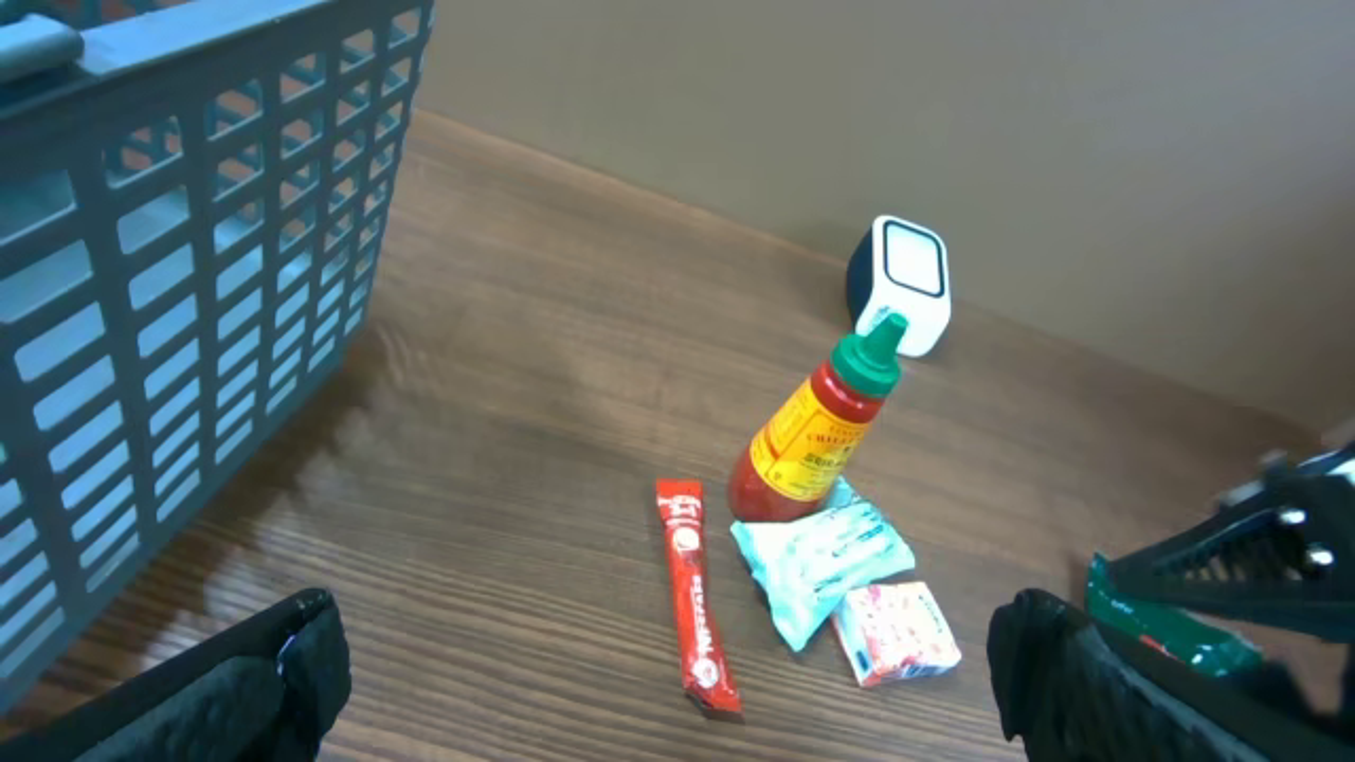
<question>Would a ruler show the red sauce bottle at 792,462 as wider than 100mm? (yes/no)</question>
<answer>No.</answer>
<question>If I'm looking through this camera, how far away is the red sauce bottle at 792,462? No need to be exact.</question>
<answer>438mm.</answer>
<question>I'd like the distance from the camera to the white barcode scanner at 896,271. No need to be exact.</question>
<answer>683mm.</answer>
